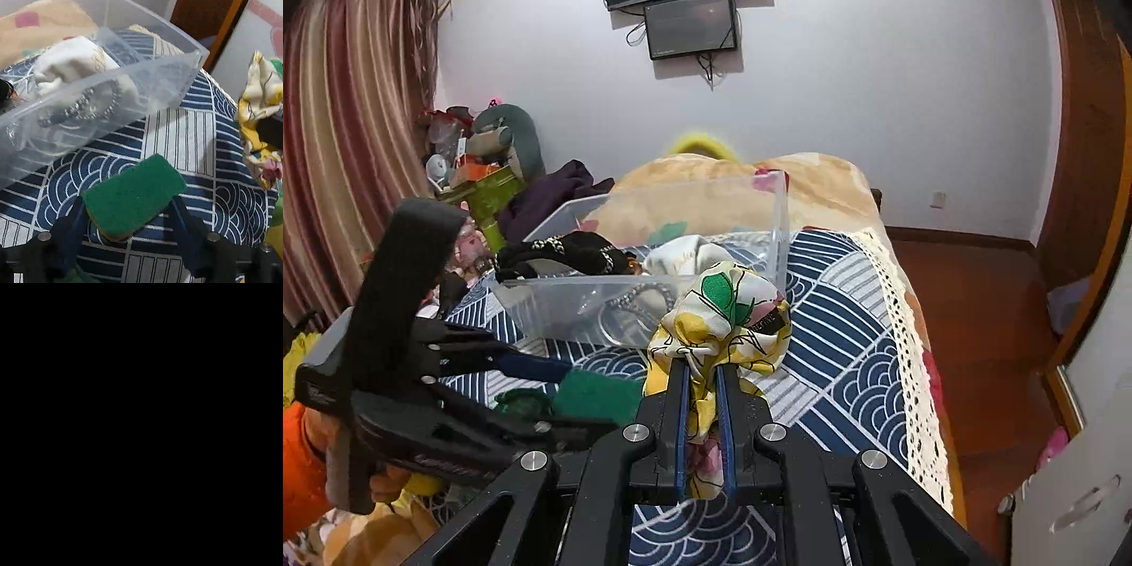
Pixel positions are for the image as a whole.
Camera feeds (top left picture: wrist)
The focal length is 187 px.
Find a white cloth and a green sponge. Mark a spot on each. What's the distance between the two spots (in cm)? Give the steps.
White cloth: pixel (69, 62), depth ≈ 12.8 cm
Green sponge: pixel (134, 192), depth ≈ 11.2 cm
Offset across the image ≈ 10.7 cm
Depth offset = 12.8 - 11.2 = 1.6 cm
Distance = √(offset across the image² + depth offset²) = √(10.7² + 1.6²) = 10.8 cm
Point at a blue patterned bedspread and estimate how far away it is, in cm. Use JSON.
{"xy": [190, 140], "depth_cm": 17.4}
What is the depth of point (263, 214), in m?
0.150
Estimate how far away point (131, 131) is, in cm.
16.6
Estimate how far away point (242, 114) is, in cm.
8.3
